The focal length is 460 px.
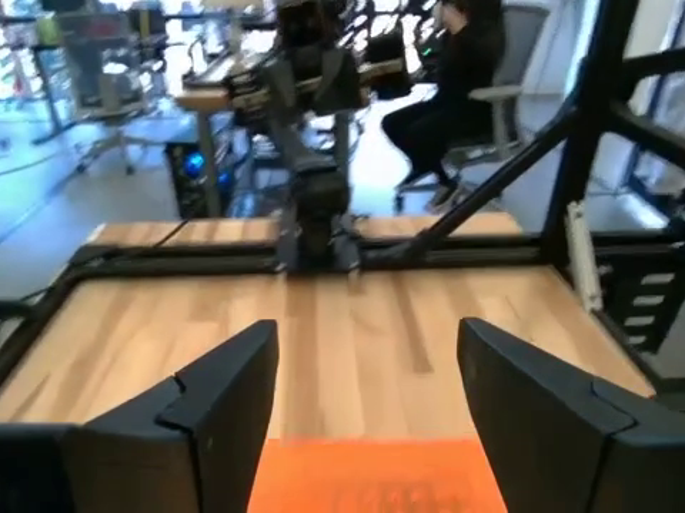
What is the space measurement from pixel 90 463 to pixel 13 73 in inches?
204.77

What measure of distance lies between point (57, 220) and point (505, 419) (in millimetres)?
3375

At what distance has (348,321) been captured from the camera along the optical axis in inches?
23.92

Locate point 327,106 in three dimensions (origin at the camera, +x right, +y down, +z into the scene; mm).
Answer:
(-14, -140, 433)

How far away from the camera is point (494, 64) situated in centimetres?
240.9

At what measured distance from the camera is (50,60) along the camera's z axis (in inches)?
145.93

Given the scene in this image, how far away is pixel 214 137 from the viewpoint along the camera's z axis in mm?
2116

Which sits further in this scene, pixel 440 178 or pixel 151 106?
pixel 151 106

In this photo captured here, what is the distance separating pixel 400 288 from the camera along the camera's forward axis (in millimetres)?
671

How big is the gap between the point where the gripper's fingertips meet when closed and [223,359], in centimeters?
4.0

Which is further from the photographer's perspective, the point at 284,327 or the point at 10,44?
the point at 10,44

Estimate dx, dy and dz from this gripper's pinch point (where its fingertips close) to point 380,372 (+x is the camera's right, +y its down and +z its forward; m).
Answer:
(0.036, 0.113, 0.419)

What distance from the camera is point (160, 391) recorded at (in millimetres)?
69

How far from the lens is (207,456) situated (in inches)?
2.45

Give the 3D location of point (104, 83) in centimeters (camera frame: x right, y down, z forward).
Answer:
(-174.6, -127.3, 333.3)

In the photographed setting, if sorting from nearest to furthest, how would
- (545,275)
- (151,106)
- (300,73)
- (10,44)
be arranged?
(300,73) < (545,275) < (151,106) < (10,44)

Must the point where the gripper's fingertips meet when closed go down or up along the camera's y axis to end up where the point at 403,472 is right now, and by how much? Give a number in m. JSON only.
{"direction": "down", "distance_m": 0.145}

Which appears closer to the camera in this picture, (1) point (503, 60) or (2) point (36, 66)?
(1) point (503, 60)

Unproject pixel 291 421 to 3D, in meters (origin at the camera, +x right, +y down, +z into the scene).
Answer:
(-0.052, 0.168, 0.467)

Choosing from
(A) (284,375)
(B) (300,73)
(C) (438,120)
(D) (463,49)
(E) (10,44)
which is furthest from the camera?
(E) (10,44)

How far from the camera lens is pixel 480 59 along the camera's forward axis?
7.806 feet

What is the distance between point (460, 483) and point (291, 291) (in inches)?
14.94

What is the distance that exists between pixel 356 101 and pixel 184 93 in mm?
1728

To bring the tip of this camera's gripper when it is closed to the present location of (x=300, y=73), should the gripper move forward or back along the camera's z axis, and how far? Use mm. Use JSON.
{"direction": "forward", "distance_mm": 339}

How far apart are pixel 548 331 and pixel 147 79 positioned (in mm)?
3724

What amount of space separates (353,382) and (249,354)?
0.449 metres

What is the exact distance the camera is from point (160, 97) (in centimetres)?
356.7
